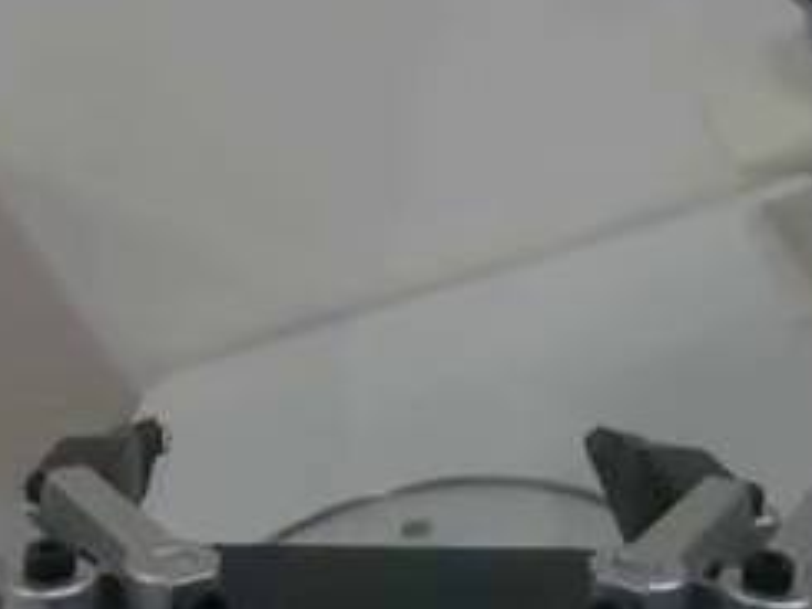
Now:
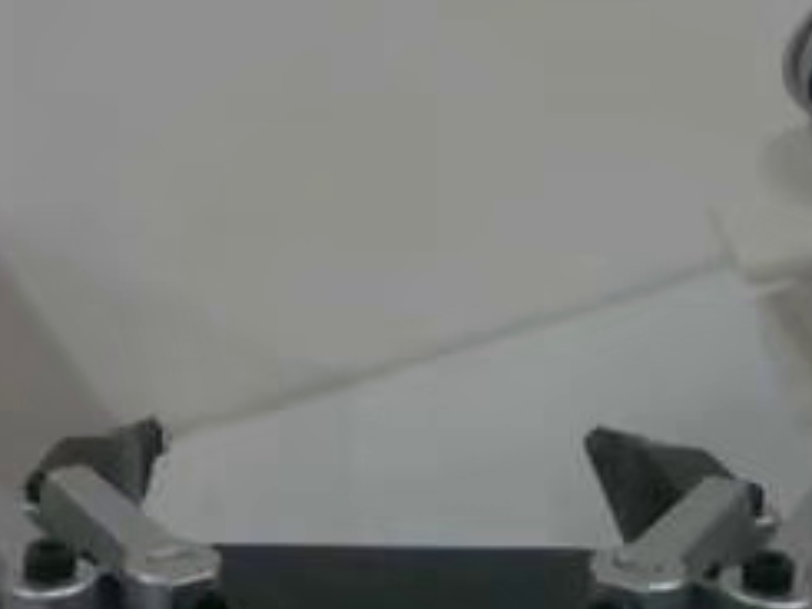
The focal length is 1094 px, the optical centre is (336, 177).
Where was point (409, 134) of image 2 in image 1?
[406, 66]
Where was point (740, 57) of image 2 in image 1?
out of view
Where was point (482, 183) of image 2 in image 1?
[479, 117]
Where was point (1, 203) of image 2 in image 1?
out of view
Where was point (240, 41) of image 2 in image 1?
out of view
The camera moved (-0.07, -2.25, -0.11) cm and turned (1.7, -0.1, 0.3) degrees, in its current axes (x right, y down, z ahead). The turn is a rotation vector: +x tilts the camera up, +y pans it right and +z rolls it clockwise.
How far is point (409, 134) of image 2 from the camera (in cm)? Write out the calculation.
Match in image 1: (406, 66)
Lens distortion: small
Without the rotation = (406, 66) rotated by (-1.7, 0.1, -0.3) degrees = (407, 98)
Parallax in y = 98 − 134 = -36 px
Pixels from centre = 98 − 177 = -79 px
Depth = (focal length × move down − pixels from centre × move ahead) ÷ parallax = (1094 × (-2.25) − (-79) × (-0.11)) ÷ (-36) = (-2461.5 − 8.69) ÷ (-36) = -2470.19 ÷ (-36) = 68.6 cm
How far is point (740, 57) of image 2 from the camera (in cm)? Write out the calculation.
Match in image 1: out of view, so can't triangulate
Estimated depth ≈ 66.2 cm
